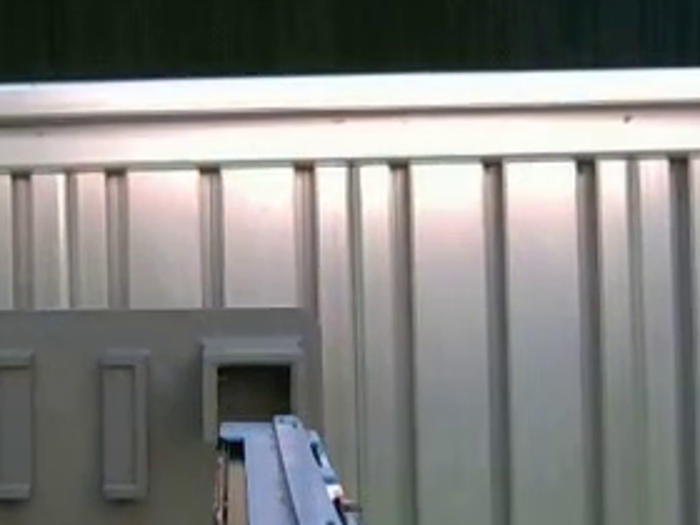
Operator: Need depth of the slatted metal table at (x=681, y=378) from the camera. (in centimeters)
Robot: Approx. 43.6 centimeters.
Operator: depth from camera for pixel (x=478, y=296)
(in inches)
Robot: Approx. 16.7 inches.
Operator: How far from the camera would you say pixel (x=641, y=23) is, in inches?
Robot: Approx. 50.4 inches.
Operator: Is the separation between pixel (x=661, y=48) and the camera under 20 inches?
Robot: Nope.
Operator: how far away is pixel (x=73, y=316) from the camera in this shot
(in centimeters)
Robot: Approx. 39.5 centimeters.
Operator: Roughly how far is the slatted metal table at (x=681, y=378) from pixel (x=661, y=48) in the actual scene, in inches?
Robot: Approx. 36.9 inches.
